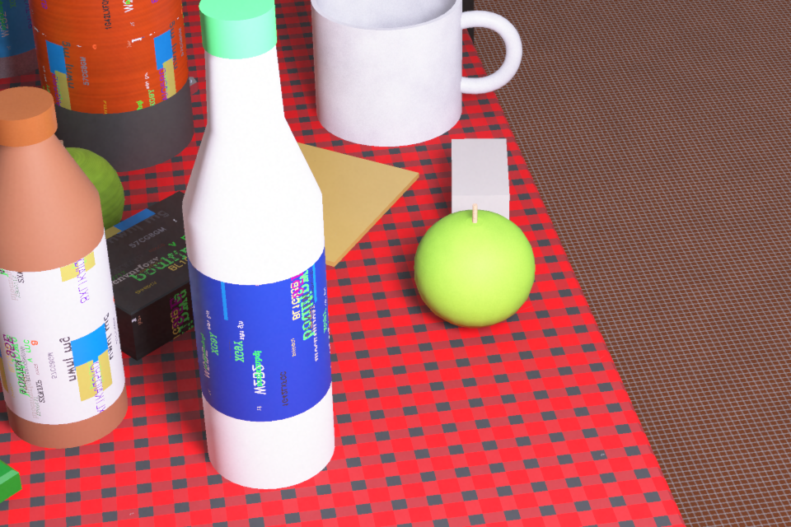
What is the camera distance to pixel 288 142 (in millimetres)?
721

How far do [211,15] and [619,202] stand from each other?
1.938 m

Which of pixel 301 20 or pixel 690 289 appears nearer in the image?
pixel 301 20

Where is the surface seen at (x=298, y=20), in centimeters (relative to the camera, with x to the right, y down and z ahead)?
(-6.7, -16.7, 119.2)

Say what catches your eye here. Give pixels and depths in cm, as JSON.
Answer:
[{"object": "block", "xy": [479, 175], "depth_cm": 95.6}, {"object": "mug", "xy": [398, 67], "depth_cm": 101.9}]

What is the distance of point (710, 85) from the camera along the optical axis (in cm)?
287.0

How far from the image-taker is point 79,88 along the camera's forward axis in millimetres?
1001

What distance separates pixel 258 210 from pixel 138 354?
0.189 metres

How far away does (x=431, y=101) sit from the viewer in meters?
1.041

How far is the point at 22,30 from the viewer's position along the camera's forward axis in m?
1.119

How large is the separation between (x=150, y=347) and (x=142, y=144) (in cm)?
18.4

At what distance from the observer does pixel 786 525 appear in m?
2.003

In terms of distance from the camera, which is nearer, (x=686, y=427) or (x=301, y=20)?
(x=301, y=20)

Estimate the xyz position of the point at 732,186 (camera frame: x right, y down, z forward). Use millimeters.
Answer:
(507, -116, 2610)

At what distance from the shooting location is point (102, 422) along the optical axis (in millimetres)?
826

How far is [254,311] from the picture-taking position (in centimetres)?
74.0

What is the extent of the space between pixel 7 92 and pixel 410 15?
38.9 cm

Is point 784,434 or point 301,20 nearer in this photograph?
point 301,20
